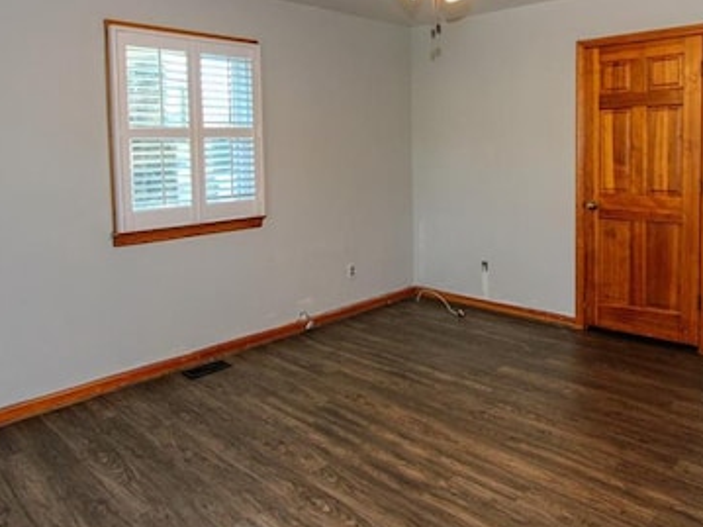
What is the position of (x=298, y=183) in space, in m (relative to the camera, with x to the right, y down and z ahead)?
(-0.40, -0.61, 4.96)

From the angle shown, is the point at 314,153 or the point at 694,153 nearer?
the point at 694,153

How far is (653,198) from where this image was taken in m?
4.46

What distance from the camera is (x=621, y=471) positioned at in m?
2.88

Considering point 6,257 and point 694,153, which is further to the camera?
point 694,153

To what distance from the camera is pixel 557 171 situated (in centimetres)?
492

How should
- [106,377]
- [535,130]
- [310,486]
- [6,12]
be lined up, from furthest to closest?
[535,130]
[106,377]
[6,12]
[310,486]

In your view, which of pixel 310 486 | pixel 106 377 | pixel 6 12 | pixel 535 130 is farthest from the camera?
pixel 535 130

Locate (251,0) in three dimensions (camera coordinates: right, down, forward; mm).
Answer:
(-685, -1807, 4465)

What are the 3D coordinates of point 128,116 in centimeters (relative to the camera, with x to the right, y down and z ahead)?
(-131, -87, 388)

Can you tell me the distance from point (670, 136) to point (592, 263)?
3.50 ft

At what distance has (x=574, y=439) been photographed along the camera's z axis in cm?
319

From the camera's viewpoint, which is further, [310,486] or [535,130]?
[535,130]

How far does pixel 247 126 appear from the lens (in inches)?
178

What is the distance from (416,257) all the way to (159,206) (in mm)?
2677

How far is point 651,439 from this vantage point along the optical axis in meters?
3.15

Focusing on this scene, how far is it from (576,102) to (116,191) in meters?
3.23

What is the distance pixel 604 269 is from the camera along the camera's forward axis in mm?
4799

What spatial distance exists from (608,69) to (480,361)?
225 cm

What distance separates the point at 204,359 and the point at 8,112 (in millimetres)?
1928

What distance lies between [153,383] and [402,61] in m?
3.42

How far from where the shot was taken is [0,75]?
11.1 feet

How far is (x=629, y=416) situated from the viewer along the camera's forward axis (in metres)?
3.42
